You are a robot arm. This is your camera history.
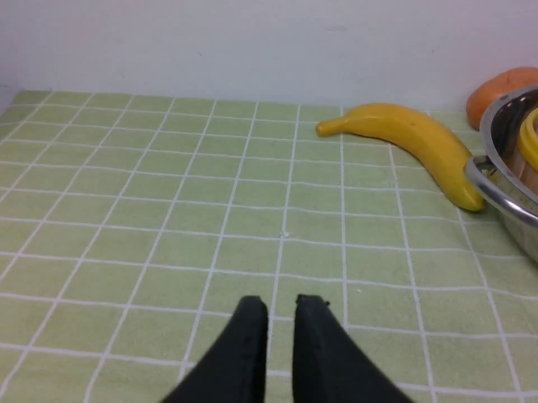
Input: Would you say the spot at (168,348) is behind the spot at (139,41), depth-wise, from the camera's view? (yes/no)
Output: No
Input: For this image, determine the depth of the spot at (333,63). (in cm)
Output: 52.3 centimetres, roughly.
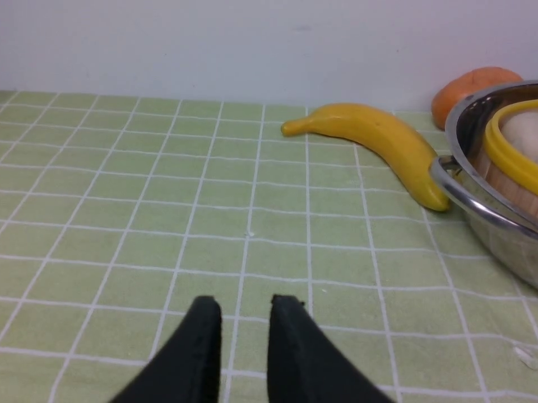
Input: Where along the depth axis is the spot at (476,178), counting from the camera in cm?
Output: The spot at (476,178) sits about 32.2 centimetres away.
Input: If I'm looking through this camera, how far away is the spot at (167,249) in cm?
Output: Depth: 36.0 centimetres.
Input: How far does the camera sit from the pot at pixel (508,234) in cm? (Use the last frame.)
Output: The camera is 30.3 centimetres from the pot at pixel (508,234).
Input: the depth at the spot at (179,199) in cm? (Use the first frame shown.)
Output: Around 41.2 centimetres.
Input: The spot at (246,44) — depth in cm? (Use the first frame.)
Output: It's 51.7 centimetres away.
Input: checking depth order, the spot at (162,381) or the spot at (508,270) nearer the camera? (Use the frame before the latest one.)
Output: Pretty sure it's the spot at (162,381).
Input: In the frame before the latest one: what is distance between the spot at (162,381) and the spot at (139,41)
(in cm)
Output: It comes to 36.9 centimetres.
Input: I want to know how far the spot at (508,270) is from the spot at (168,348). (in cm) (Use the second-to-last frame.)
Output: Around 23.3 centimetres.
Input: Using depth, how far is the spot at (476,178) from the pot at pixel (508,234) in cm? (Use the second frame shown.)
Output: Best guess: 4.0 centimetres.
